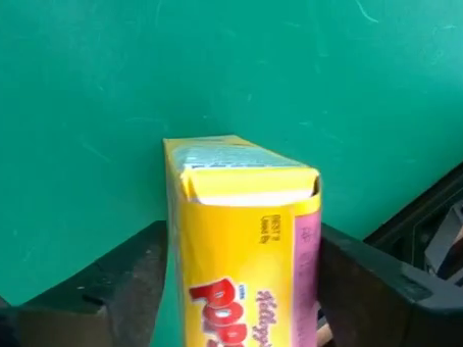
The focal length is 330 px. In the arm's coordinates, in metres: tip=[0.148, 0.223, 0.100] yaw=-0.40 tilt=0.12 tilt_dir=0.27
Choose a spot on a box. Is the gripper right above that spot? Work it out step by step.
Box: at (243, 192)
Where the gripper would land: (246, 240)
Offset right in the picture ≈ -0.004 m
Offset up in the picture ≈ 0.020 m
Picture right, in the arm's axes = (cos(yaw), sin(yaw)) = (cos(-0.40), sin(-0.40)) = (0.921, -0.389)
Picture up, in the arm's axes = (-sin(yaw), cos(yaw)) = (0.389, 0.921)
Move = offset right × picture right + offset up × picture up = -0.004 × (0.921, -0.389) + 0.020 × (0.389, 0.921) = (0.004, 0.020) m
New position = tip + move = (0.148, 0.223) + (0.004, 0.020) = (0.152, 0.243) m
Length of the move = √(0.004² + 0.020²) = 0.02040 m
Lined up (within 0.02 m)? 0.02040 ≥ 0.02, so no
